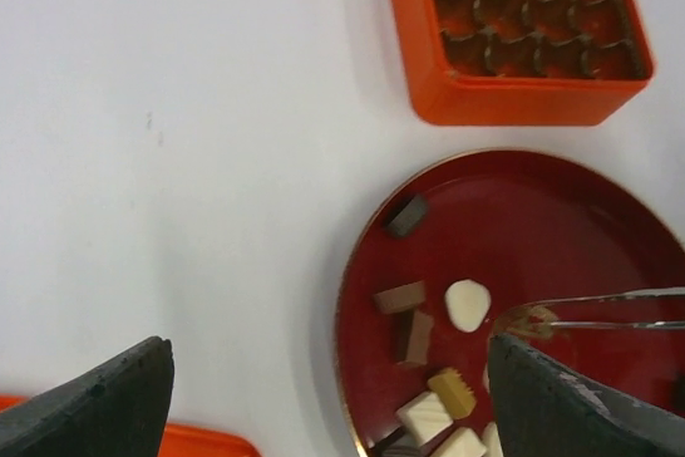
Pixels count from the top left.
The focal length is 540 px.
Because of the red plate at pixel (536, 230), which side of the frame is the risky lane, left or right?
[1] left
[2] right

2

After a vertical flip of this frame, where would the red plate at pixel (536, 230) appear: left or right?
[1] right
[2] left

1

